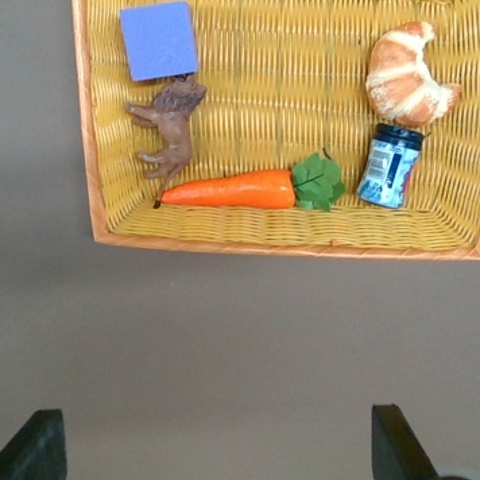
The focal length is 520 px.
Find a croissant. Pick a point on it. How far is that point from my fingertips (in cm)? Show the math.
Where the fingertips would meet: at (220, 414), depth ≈ 16.4 cm
Croissant: at (403, 91), depth ≈ 48.7 cm
Ahead = object depth - fingertip depth = 48.7 - 16.4 = 32.3 cm
Right of the fingertips ≈ 15.0 cm
Down from the fingertips ≈ -18.5 cm
Straight-line distance = sqrt(ahead^2 + right^2 + down^2) = sqrt(32.3^2 + 15.0^2 + (-18.5)^2) = 40.1 cm
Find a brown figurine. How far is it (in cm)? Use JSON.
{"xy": [169, 111], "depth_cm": 50.9}
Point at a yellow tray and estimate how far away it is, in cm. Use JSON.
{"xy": [293, 7], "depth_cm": 51.2}
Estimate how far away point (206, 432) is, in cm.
62.3
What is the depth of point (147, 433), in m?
0.62
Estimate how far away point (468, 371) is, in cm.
60.7
